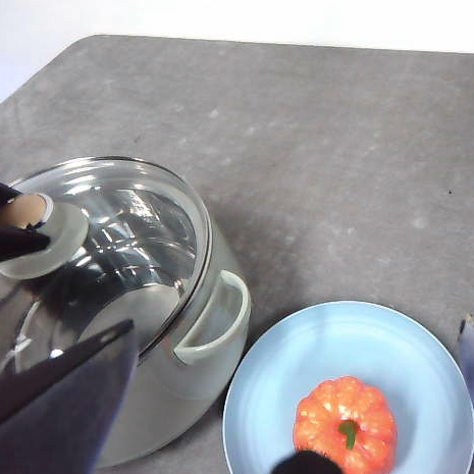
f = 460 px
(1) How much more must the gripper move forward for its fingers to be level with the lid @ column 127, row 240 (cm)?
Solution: The along-axis distance from the fingertips to the lid @ column 127, row 240 works out to 31.4 cm.
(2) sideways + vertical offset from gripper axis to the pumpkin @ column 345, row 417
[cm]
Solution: Aligning the claw with the pumpkin @ column 345, row 417 in the gripper's own frame takes 3.3 cm right and 16.5 cm down.
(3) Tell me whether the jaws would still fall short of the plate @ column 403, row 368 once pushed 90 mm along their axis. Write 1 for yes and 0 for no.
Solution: 1
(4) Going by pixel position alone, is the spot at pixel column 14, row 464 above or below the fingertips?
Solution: In the 2D image, the spot at pixel column 14, row 464 is below the fingertips.
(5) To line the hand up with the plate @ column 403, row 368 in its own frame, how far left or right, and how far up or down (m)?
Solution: The sideways and vertical offset from the gripper's axis to the plate @ column 403, row 368 is 0.091 m right and 0.175 m down.
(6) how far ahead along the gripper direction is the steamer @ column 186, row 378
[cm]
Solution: Looking down the gripper's axis, the fingertips are behind the steamer @ column 186, row 378 by 16.4 cm.
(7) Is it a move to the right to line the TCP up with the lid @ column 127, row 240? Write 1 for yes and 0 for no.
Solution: 0
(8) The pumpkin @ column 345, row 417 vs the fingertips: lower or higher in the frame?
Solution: In the frame, the pumpkin @ column 345, row 417 appears lower than the fingertips.
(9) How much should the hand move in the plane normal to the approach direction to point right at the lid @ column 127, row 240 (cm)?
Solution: To center the lid @ column 127, row 240 on the tool axis, the gripper moves 17.0 cm left and 9.1 cm down.
